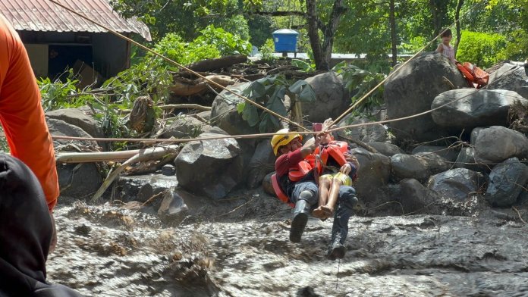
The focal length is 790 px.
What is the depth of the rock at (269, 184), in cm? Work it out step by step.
Endpoints: (272, 171), (273, 196)
Actual size ≈ 34.6 cm
Apparent size = √((273 - 272)² + (196 - 171)²) = 25 px
Distance = focal length × actual size / apparent size = 790 × 34.6 / 25 = 1093.4 cm
